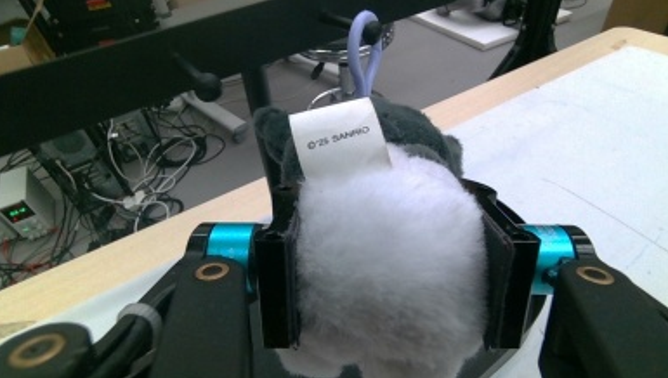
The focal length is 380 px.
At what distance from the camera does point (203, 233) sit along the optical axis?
3.27 inches

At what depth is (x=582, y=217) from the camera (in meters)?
0.302

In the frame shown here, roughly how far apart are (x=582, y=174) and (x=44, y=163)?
139.5cm

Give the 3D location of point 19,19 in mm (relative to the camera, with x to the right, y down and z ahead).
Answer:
(-1505, -811, 1824)

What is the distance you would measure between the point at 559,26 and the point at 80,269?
2.541m

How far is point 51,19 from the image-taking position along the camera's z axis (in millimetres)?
2021

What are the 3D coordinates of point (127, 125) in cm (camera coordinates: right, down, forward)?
(-76.5, -23.5, 140.3)

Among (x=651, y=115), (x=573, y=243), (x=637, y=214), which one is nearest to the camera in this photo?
(x=573, y=243)

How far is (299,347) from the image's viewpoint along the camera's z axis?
81mm

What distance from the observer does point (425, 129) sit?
115 millimetres

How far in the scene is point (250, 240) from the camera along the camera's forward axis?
0.081 meters

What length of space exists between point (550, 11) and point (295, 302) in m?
1.482

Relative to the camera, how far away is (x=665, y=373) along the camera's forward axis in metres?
0.045

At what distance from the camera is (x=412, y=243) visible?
7.6cm

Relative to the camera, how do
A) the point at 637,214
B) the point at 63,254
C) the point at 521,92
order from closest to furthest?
1. the point at 637,214
2. the point at 521,92
3. the point at 63,254

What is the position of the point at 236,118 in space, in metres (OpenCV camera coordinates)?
(-0.394, -0.286, 1.538)

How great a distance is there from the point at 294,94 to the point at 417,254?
1758 mm

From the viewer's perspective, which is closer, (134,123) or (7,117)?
(7,117)

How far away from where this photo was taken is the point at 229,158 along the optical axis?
4.763 ft

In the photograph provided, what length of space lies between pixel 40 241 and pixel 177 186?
45.2cm

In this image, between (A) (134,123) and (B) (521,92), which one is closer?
(B) (521,92)

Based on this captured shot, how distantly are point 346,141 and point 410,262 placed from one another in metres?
0.031

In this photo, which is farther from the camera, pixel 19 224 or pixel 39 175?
pixel 39 175
